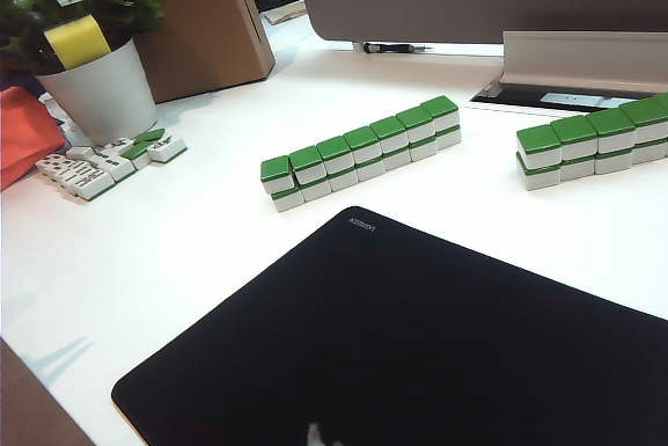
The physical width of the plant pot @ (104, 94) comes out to 13 cm.
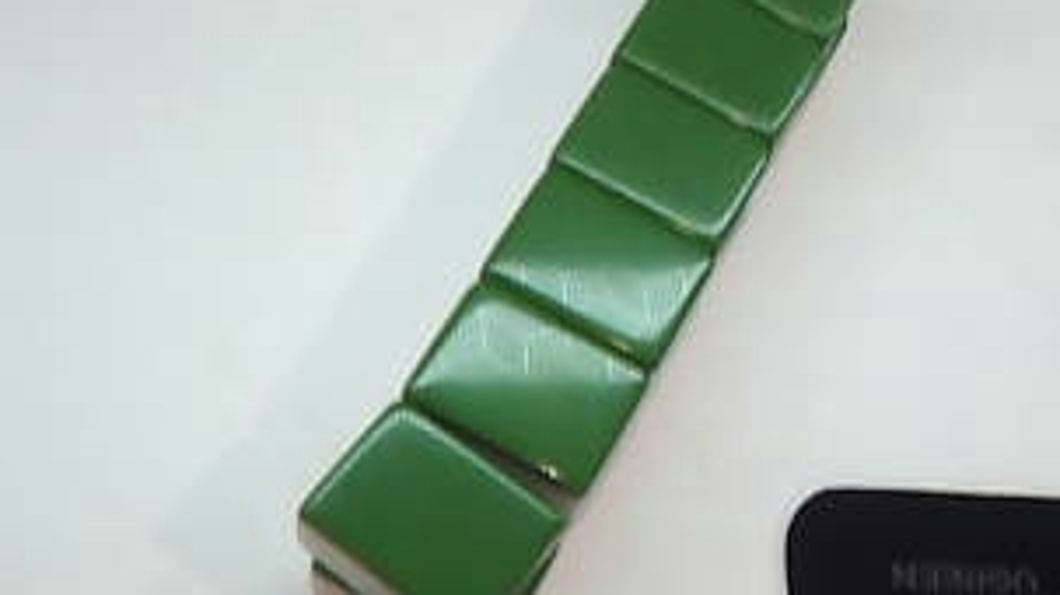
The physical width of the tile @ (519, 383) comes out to 4 cm.
